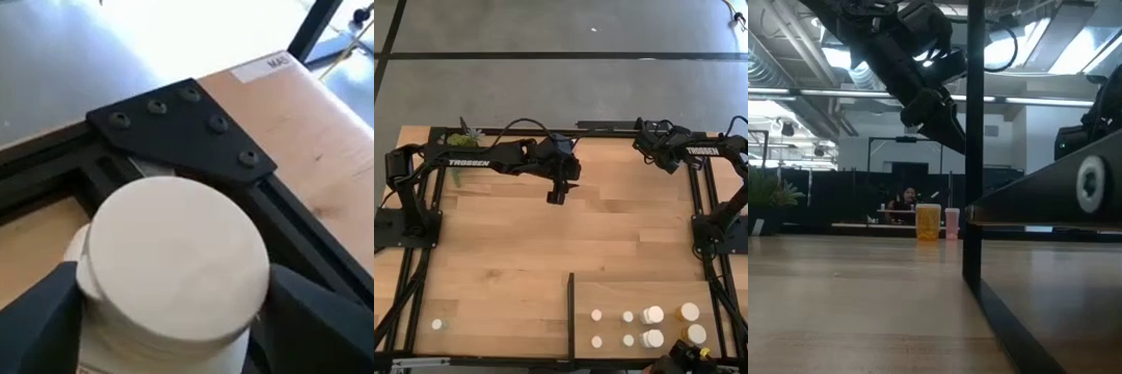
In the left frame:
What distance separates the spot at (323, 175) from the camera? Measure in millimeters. Roughly 256 millimeters.
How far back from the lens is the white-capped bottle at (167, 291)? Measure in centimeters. Roughly 9.4 centimeters.
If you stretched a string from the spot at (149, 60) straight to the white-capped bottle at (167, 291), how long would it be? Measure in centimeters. Roughly 160.4 centimeters.
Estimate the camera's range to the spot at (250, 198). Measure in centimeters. Roughly 20.4 centimeters.
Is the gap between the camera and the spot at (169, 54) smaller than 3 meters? Yes.
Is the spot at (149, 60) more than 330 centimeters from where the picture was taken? No.
